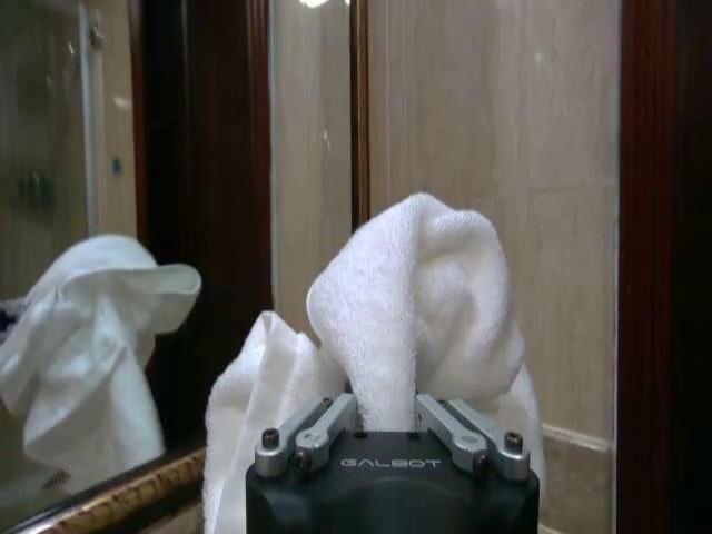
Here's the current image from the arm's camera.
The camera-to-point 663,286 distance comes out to 47.6 centimeters.
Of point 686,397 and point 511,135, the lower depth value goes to point 686,397.
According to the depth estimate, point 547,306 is 58.2 centimeters from the camera.
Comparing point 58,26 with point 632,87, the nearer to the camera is point 632,87.
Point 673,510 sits 47.8 centimeters from the camera.
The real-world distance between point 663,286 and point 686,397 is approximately 11.4 centimeters.
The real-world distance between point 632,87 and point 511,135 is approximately 17.1 centimeters.
